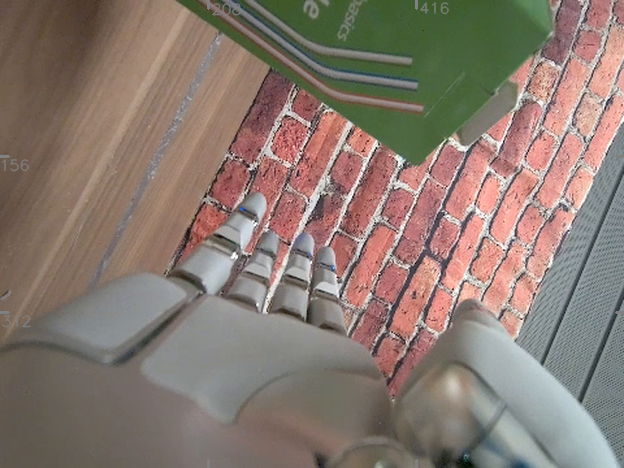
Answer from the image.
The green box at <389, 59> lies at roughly 0.13 m from the camera.
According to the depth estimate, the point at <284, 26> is 0.13 m from the camera.
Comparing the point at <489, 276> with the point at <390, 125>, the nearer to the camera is the point at <390, 125>.
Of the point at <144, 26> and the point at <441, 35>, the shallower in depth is the point at <441, 35>.
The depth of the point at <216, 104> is 0.42 m.
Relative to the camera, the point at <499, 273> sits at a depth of 0.69 m.
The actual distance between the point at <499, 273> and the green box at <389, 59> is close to 0.73 m.
